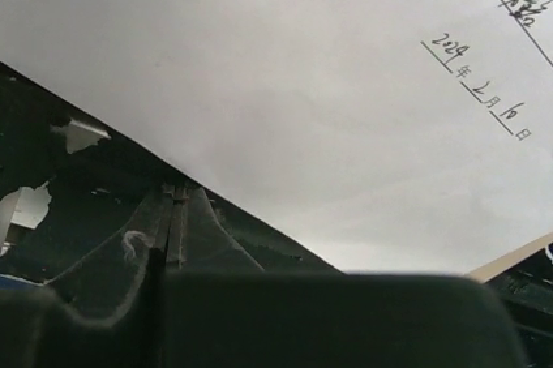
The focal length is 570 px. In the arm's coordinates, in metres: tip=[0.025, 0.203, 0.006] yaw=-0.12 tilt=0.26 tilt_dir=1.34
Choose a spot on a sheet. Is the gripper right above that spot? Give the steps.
Sheet: at (401, 11)
Going straight down, the gripper lands at: (174, 195)
Error right in the image ≈ 0.048 m
Error up in the image ≈ 0.052 m
Image right, in the arm's axes = (cos(yaw), sin(yaw)) = (cos(-0.12), sin(-0.12)) = (0.993, -0.120)
Image up, in the arm's axes = (-sin(yaw), cos(yaw)) = (0.120, 0.993)
Move = error right × image right + error up × image up = 0.048 × (0.993, -0.120) + 0.052 × (0.120, 0.993) = (0.054, 0.046) m
New position = tip + move = (0.025, 0.203) + (0.054, 0.046) = (0.079, 0.249) m
Distance to move = √(0.054² + 0.046²) = 0.071 m
Lined up (within 0.02 m)? 0.071 ≥ 0.02, so no
